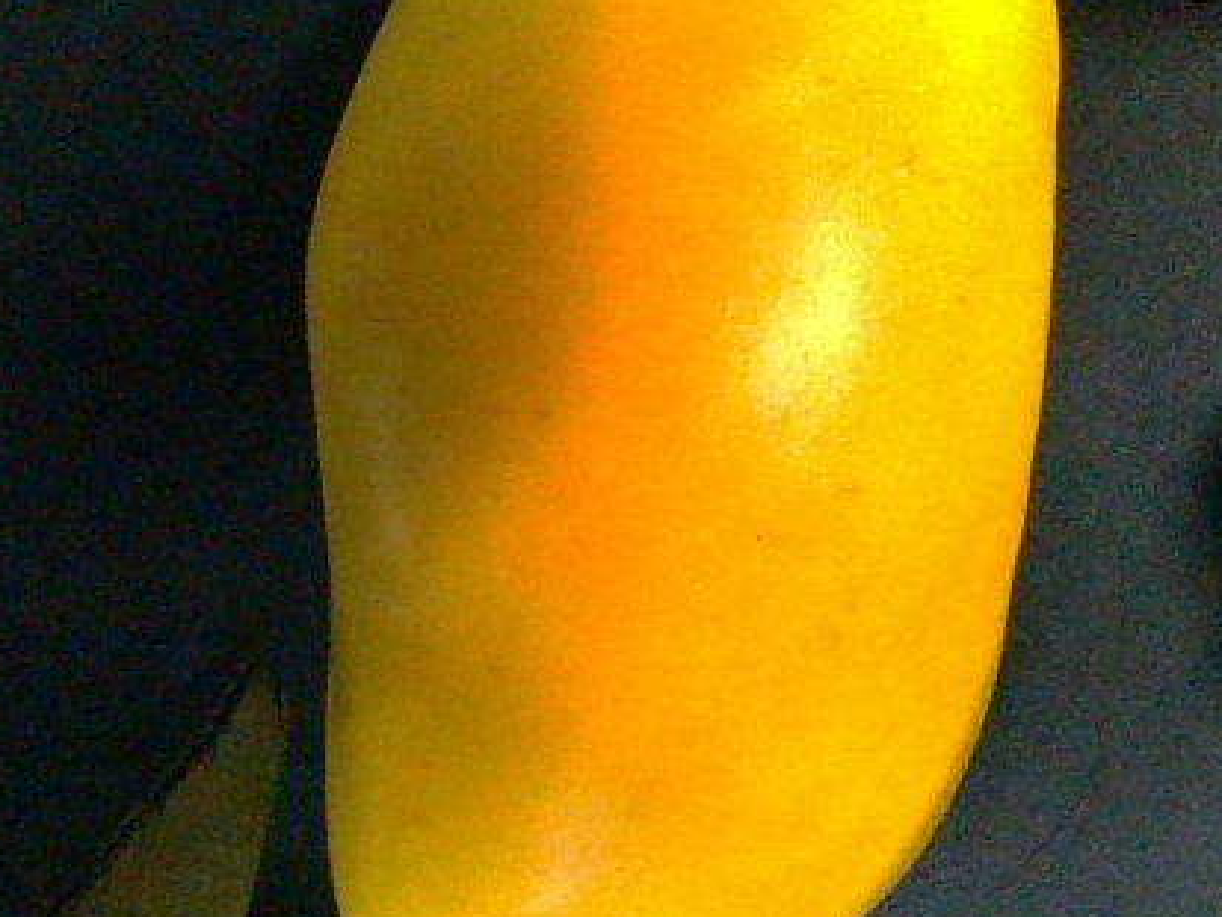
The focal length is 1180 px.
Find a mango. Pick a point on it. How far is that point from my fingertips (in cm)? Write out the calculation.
Where the fingertips would meet: pixel (709, 646), depth ~ 10.0 cm
Mango: pixel (690, 400), depth ~ 7.6 cm
Forward = object depth - fingertip depth = 7.6 - 10.0 = -2.4 cm
Right of the fingertips ~ -0.3 cm
Down from the fingertips ~ -2.1 cm
Distance = sqrt(forward**2 + right**2 + down**2) = sqrt((-2.4)**2 + (-0.3)**2 + (-2.1)**2) = 3.2 cm
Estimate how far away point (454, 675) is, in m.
0.084
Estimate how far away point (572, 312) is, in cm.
7.7
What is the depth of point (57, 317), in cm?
14.3
